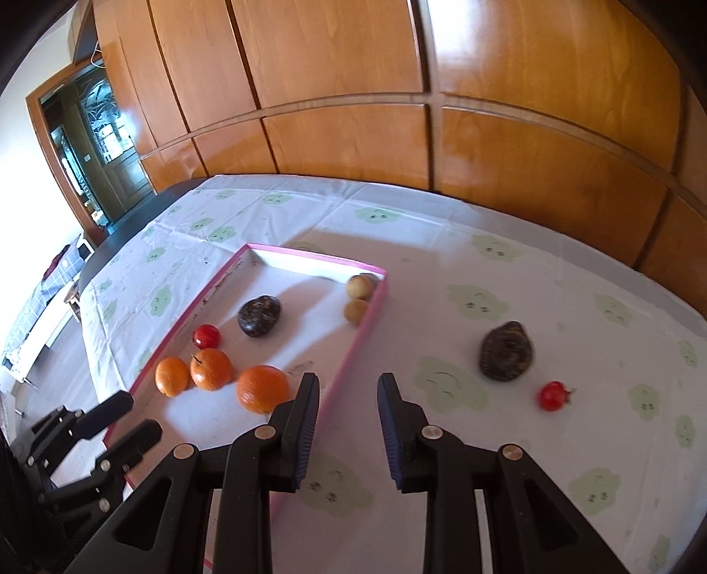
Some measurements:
- Kindly provide the distance between the shallow pink-rimmed tray near (366, 329) and the white cloth near (552, 274). Use a full sentence.
- A straight line from the shallow pink-rimmed tray near (366, 329) to the white cloth near (552, 274) would be 9.3 inches long.
- How far from the dark brown fruit near (260, 316) is the small red tomato near (552, 395)? Use a full sentence.
- Measured in 3D, the distance from the small red tomato near (552, 395) to the dark brown fruit near (260, 316) is 10.3 inches.
- What distance separates the small red tomato near (552, 395) from the camera? Use a full sentence.
- The estimated depth of the small red tomato near (552, 395) from the camera is 6.4 inches.
- Between the point at (134, 215) and the point at (228, 450), how far is it? Use a full sentence.
- The distance from the point at (228, 450) to the point at (134, 215) is 40.1 inches.
- Calculate the distance from the point at (348, 284) to the point at (450, 329). Use a full sentence.
- The estimated distance from the point at (450, 329) to the point at (348, 284) is 4.2 inches.
- Depth reading at the shallow pink-rimmed tray near (366, 329)? Use a full sentence.
- The camera sees the shallow pink-rimmed tray near (366, 329) at a depth of 9.1 inches.
- What's the additional depth of the point at (254, 295) compared with the point at (450, 329)? Use a full sentence.
- The depth of the point at (254, 295) exceeds that of the point at (450, 329) by 2.3 inches.
- distance camera the dark brown fruit near (260, 316)
Use a full sentence.
- Seen from the camera, the dark brown fruit near (260, 316) lies at a depth of 9.4 inches.
